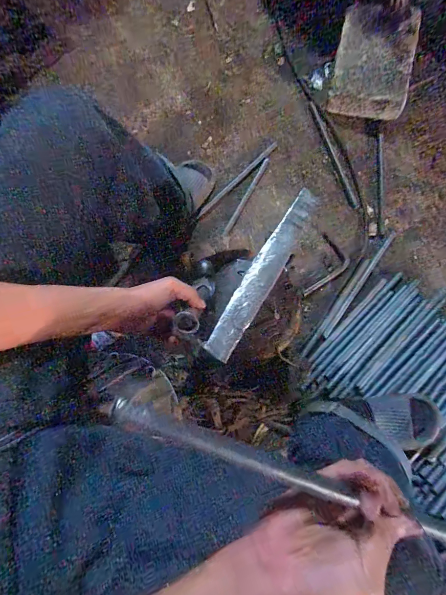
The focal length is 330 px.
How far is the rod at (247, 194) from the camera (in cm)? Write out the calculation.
Edges: (268, 158), (223, 238)
True size: about 24.2 cm
Size in pixels = sqrt((268 - 223)^2 + (238 - 158)^2) = 92 px
Depth = focal length * true size / size in pixels = 330 * 24.2 / 92 = 86.8 cm
